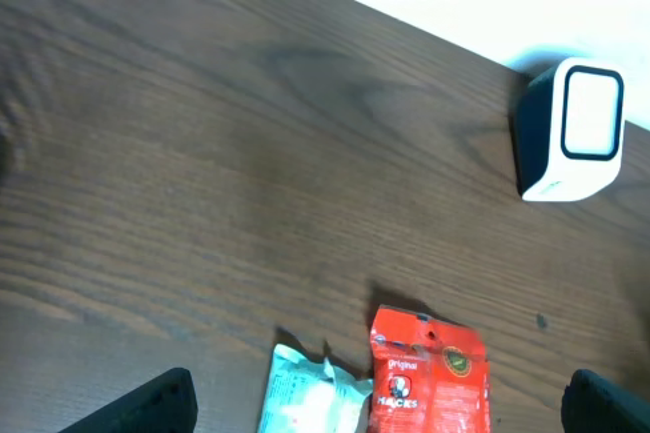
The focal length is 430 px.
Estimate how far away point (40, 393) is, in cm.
28.8
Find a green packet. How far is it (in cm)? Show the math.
Position in the image: (315, 399)
Endpoints: (263, 411), (353, 430)
Span in the image = sqrt((353 - 263)^2 + (430 - 411)^2) = 92 px
Actual span: about 6.7 cm
Distance from the camera = focal length * actual span / span in the image = 430 * 6.7 / 92 = 31.3 cm
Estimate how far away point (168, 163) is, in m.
0.345
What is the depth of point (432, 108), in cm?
43.9
